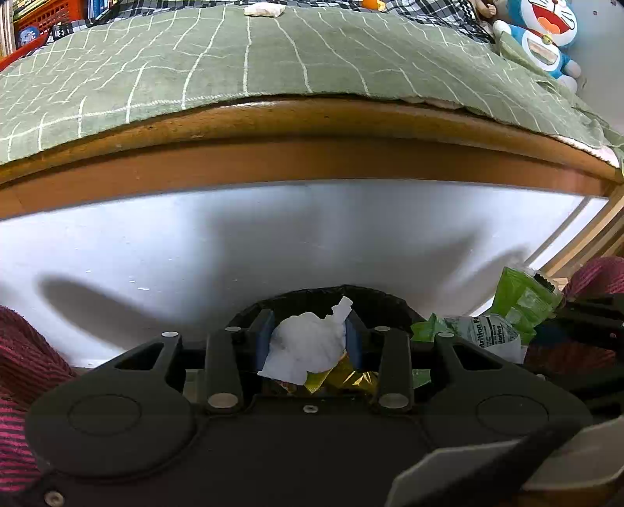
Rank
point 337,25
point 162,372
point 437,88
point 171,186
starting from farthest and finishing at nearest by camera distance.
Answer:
point 337,25
point 171,186
point 437,88
point 162,372

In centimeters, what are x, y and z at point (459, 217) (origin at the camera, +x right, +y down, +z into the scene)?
(16.8, -3.2, 29.8)

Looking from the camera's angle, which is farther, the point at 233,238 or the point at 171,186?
the point at 233,238

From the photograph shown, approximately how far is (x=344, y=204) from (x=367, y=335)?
162 mm

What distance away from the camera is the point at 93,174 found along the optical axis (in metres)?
0.147

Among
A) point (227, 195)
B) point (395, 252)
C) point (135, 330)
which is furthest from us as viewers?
point (135, 330)

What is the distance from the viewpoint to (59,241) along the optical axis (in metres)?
0.210

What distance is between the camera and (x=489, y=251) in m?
0.381

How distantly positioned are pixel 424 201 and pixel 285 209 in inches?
5.25

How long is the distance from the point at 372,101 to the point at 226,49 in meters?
0.106

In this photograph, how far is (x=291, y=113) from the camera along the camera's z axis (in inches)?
5.24

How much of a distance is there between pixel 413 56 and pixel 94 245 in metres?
0.335

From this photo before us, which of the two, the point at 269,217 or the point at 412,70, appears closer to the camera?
the point at 412,70

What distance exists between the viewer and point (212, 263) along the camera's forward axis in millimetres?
286

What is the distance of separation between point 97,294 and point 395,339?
36.1cm

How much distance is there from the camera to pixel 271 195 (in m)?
0.228

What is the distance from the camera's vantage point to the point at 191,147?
0.502 ft

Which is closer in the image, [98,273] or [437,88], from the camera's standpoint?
[437,88]

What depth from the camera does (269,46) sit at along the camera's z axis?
0.534 ft

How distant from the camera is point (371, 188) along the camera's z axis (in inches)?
9.46

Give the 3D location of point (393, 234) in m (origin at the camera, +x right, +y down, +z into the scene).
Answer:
(0.088, -0.013, 0.299)

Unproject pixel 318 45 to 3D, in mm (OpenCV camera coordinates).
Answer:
(6, -144, 173)

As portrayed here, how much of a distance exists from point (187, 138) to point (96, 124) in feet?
0.169
